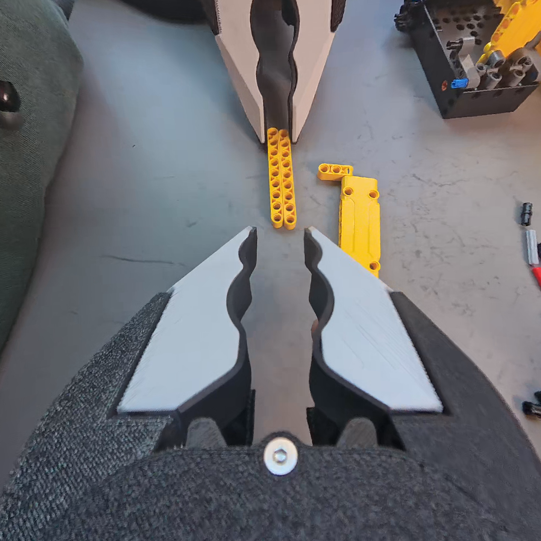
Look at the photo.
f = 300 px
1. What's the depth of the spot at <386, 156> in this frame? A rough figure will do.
0.21 m
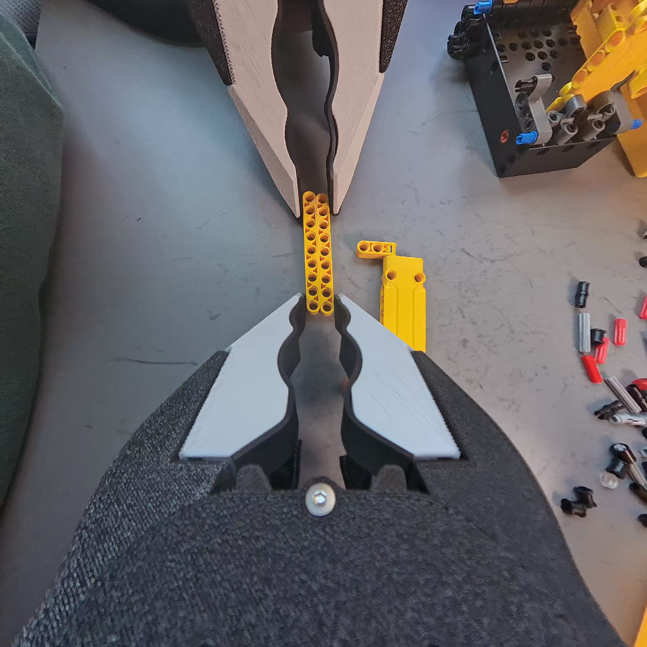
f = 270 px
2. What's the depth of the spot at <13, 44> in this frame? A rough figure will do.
0.15 m
